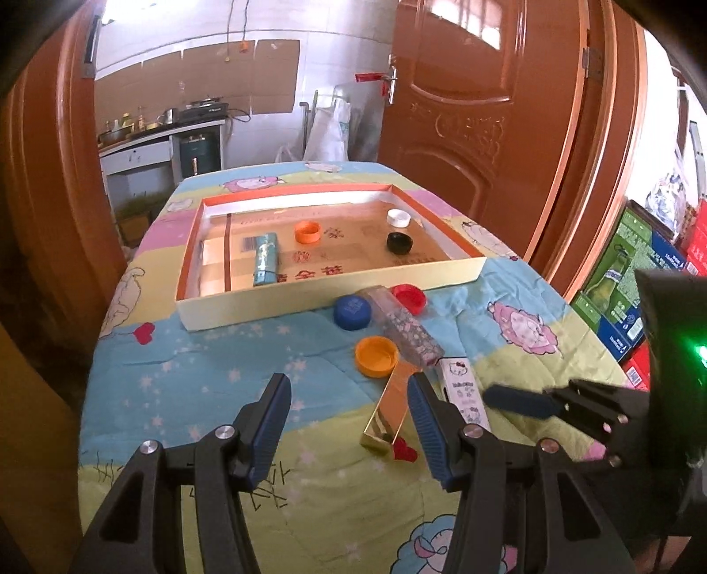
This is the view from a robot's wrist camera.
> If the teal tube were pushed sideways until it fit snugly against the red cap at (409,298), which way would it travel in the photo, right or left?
right
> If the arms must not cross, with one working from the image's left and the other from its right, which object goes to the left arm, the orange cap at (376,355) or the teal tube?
the teal tube
